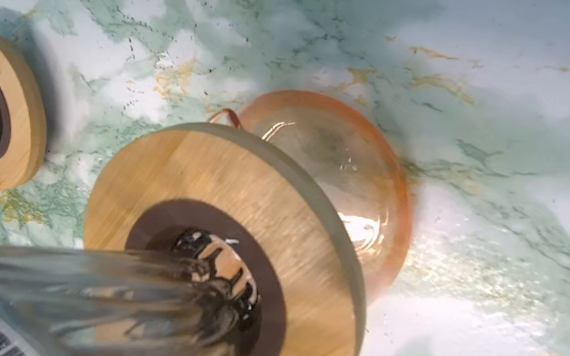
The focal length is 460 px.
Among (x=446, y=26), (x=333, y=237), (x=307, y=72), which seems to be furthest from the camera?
(x=307, y=72)

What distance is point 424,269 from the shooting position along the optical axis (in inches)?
8.49

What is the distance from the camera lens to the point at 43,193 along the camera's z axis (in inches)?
12.45

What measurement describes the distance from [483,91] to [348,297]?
4.26 inches

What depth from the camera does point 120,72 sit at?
0.258 metres

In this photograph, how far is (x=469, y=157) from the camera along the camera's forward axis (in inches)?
7.72

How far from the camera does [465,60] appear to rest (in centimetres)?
18.8

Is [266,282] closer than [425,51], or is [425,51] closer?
[266,282]

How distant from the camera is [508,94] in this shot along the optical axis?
18.5 centimetres

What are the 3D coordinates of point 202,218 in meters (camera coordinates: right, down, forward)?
(-0.024, 0.011, 0.132)

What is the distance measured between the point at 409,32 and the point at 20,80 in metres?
0.222

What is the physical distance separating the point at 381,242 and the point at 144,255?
0.405ft

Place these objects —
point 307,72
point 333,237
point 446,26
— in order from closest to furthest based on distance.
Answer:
point 333,237 < point 446,26 < point 307,72

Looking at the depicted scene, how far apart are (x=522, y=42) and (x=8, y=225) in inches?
14.30

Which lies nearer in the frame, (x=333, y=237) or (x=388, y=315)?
(x=333, y=237)

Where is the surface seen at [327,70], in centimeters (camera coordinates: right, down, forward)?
(1.8, -4.6, 20.9)

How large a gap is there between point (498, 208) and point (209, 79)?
5.63 inches

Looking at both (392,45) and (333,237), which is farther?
(392,45)

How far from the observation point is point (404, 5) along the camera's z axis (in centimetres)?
19.1

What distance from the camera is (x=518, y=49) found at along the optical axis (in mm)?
180

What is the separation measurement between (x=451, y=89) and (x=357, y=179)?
5.2cm

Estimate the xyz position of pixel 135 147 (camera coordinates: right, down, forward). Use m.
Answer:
(-0.047, -0.009, 0.137)

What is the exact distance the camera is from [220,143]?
125 mm
